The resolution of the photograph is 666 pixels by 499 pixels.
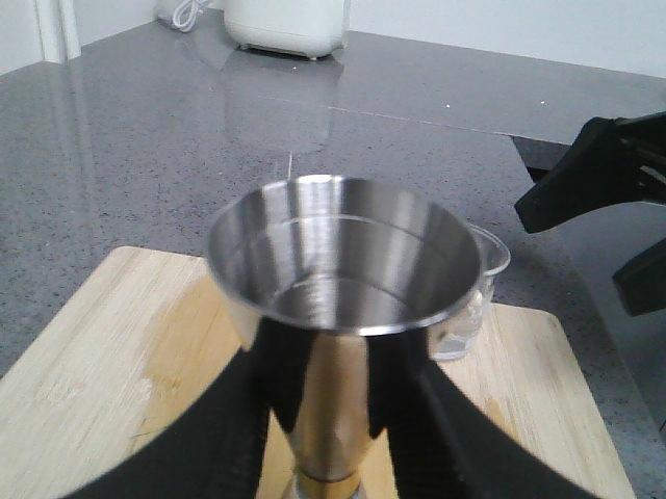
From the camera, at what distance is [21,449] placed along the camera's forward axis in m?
0.20

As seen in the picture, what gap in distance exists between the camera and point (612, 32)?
1144 millimetres

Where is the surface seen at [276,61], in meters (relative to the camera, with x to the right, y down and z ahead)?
(-0.096, -0.278, 0.857)

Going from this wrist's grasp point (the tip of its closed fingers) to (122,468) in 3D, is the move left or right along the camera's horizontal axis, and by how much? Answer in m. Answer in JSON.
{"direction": "left", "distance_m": 0.027}

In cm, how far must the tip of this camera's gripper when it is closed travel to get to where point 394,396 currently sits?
3.0

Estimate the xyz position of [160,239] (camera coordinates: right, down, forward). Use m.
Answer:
(-0.123, 0.008, 0.365)

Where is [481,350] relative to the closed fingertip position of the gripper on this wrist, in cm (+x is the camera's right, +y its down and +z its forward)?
(8.1, 3.4, 16.5)

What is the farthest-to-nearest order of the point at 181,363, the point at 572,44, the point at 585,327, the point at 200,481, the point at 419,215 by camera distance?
1. the point at 572,44
2. the point at 585,327
3. the point at 181,363
4. the point at 419,215
5. the point at 200,481

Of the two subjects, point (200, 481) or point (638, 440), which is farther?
point (638, 440)

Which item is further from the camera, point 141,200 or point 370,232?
point 141,200

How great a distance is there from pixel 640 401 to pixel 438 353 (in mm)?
121

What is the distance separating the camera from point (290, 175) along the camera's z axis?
487 millimetres

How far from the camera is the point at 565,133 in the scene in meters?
0.72

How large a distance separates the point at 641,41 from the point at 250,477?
53.03 inches

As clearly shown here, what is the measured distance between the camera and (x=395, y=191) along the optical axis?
10.5 centimetres

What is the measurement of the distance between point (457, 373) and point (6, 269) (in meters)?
0.27

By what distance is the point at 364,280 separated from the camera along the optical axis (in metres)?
0.11

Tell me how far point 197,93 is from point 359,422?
635 millimetres

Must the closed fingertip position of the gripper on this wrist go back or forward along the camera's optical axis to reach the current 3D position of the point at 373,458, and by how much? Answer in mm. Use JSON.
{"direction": "forward", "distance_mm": 99}

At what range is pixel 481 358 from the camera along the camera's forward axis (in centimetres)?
27.7

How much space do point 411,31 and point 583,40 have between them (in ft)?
1.25

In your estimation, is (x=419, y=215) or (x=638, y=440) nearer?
(x=419, y=215)

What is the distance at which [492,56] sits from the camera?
3.793ft

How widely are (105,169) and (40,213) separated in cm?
8.4

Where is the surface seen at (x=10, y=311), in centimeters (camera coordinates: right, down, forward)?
(-17.8, 4.6, 28.5)

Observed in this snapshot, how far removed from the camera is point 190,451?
0.07 metres

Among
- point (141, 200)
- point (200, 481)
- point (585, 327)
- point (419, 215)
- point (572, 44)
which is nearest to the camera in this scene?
point (200, 481)
